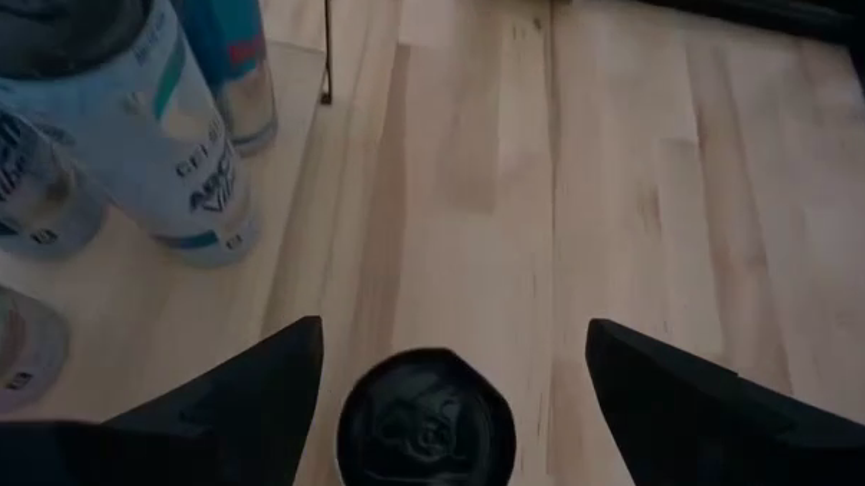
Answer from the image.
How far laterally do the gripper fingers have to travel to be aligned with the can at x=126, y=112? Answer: left 0.10 meters
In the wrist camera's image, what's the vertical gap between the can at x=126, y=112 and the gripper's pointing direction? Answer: up 0.05 meters
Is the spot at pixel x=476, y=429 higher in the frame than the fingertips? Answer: no
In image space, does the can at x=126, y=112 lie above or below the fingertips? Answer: above
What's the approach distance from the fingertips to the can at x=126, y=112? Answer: 0.04 meters
